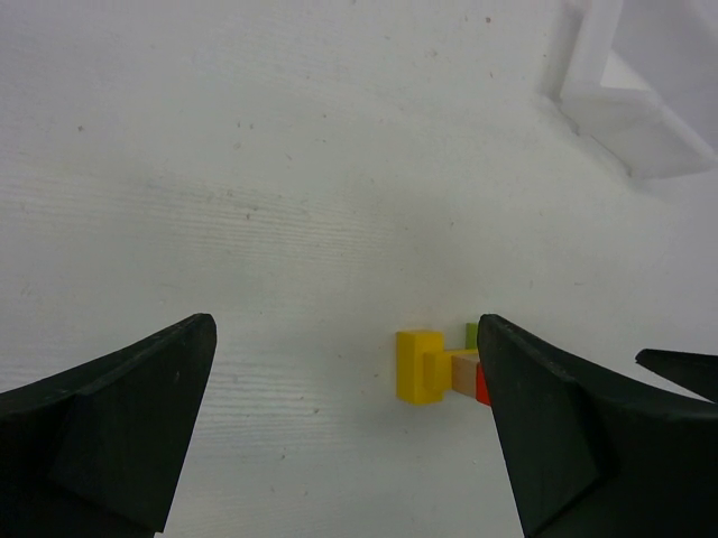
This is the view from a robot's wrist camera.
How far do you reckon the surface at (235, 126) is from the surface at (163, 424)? 21.5 cm.
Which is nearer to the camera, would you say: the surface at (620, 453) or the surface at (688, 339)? The surface at (620, 453).
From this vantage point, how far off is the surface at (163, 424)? 11.1 cm.
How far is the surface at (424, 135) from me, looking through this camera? 34.4 cm.
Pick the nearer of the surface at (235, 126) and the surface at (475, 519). The surface at (235, 126).
